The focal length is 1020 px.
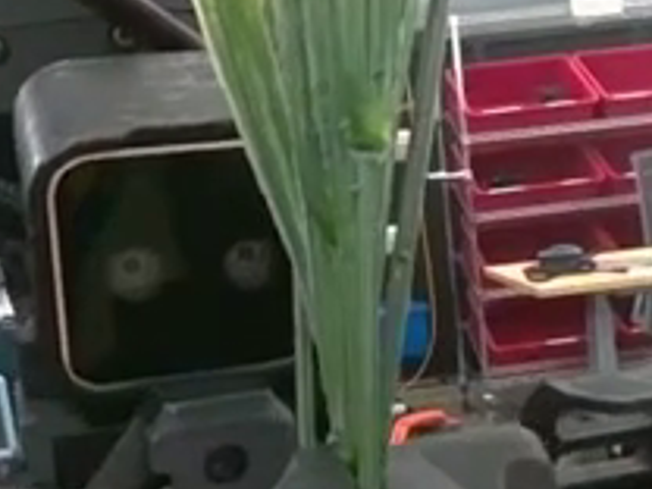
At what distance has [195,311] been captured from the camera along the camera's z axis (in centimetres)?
16.9

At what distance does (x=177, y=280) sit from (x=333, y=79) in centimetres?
7.5

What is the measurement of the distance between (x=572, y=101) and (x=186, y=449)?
14.009ft

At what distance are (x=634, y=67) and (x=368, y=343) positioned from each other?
4516 mm

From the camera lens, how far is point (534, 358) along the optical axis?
398.2cm

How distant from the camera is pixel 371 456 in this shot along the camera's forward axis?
3.87 inches

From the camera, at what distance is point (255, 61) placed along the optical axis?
10.2 centimetres

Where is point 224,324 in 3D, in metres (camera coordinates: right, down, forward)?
(-0.017, 0.014, 0.170)

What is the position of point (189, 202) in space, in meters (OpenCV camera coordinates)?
(-0.022, -0.007, 0.163)

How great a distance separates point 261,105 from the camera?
0.335 feet

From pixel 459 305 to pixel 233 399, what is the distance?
4156 millimetres

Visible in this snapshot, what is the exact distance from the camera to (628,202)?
4074 millimetres

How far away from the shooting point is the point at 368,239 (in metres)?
0.10

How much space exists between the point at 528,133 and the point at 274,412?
4127 millimetres

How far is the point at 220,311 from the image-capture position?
0.556 feet

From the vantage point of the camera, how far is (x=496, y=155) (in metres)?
4.23

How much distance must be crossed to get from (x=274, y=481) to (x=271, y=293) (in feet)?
0.10

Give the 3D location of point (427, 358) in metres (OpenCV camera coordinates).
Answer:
(0.429, 0.493, 4.324)
